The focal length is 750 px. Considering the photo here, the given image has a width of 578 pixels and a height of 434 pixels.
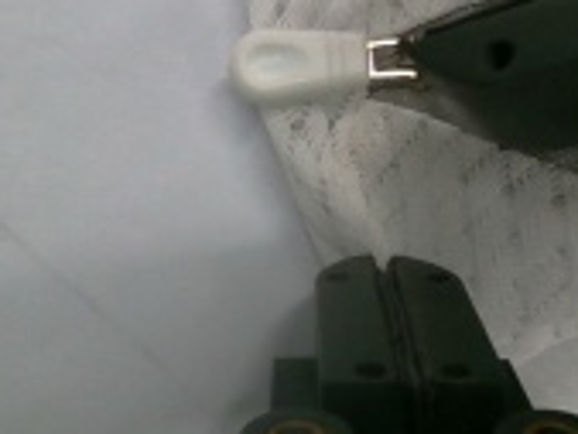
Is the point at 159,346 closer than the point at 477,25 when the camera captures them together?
No

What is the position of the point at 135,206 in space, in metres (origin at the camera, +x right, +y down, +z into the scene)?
(-0.022, -0.001, 0.110)

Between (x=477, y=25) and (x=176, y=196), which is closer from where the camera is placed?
(x=477, y=25)

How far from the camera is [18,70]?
108mm

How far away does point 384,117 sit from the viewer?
4.23 inches

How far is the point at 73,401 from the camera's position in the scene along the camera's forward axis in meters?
0.103

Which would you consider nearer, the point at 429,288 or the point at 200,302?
the point at 429,288

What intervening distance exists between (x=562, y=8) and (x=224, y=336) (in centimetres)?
6.4

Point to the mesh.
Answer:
(542, 240)

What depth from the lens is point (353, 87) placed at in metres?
0.106

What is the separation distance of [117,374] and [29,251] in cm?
2.1

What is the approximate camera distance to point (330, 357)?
0.075 meters

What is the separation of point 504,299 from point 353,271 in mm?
31

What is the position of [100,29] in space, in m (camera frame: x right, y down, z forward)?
(-0.028, -0.028, 0.113)

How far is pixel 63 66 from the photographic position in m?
0.110

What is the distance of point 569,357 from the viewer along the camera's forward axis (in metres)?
0.120

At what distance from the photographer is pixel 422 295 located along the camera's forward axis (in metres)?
0.086
